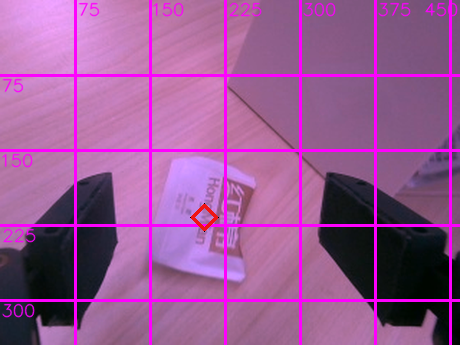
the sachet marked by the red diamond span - 0.064m
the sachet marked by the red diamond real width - 0.044m
